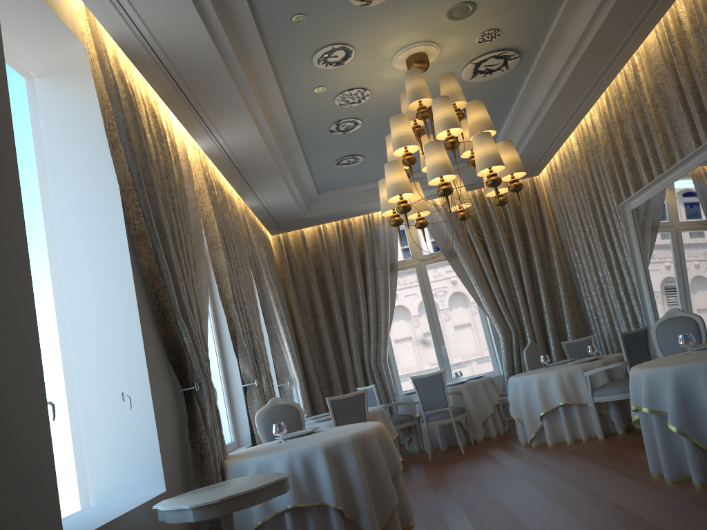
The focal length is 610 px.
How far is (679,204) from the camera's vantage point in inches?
251

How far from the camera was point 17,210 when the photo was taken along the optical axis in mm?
3126

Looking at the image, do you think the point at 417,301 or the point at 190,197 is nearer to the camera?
the point at 190,197

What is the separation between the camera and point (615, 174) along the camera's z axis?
836 cm

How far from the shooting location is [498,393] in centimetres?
939

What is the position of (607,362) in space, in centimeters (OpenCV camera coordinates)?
(295, 114, 713)

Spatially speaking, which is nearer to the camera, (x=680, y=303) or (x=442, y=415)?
(x=680, y=303)

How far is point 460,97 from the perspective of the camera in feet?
20.1

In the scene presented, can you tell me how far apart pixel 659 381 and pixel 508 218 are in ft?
22.4

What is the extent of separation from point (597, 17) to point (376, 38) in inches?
85.8

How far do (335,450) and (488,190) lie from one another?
3130mm

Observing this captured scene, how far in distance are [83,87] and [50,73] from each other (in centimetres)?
31

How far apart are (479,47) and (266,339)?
5.42 m

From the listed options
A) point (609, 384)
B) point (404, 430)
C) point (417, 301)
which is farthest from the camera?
point (417, 301)

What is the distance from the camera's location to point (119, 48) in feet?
16.9

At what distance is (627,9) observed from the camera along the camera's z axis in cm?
583

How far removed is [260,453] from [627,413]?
4.52 metres

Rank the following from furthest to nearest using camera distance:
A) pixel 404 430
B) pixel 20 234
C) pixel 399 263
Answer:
1. pixel 399 263
2. pixel 404 430
3. pixel 20 234

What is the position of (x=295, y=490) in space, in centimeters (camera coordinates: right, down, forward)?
(-42, 162, 441)

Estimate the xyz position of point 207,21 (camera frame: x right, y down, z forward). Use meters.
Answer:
(-1.12, -1.87, 4.69)

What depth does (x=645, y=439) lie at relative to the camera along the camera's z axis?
482cm

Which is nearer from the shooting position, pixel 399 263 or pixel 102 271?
pixel 102 271

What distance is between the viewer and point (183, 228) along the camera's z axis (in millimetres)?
5538
